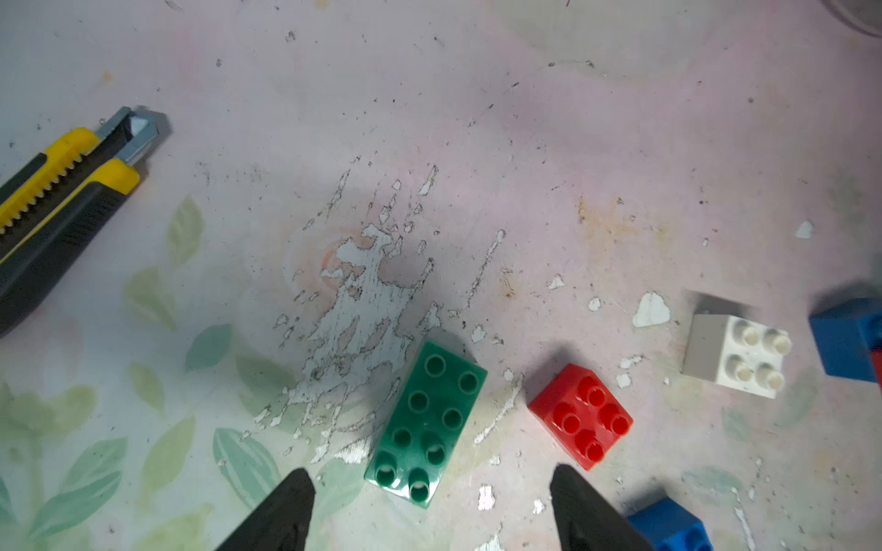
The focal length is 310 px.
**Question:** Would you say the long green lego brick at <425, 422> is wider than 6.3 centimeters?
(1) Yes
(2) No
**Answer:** (2) No

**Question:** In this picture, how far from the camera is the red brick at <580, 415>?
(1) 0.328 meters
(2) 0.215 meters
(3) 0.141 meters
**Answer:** (3) 0.141 meters

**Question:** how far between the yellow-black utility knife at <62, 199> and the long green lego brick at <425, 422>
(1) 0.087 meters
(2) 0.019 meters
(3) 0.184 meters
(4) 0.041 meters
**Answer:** (3) 0.184 meters

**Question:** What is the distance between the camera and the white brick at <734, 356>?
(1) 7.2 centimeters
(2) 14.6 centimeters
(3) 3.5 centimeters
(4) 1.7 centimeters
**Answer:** (2) 14.6 centimeters

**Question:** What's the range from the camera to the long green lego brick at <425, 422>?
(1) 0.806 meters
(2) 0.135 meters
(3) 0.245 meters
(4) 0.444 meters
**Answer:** (2) 0.135 meters

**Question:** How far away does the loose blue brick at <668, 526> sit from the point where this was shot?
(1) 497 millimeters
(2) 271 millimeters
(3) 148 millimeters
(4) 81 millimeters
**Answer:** (3) 148 millimeters

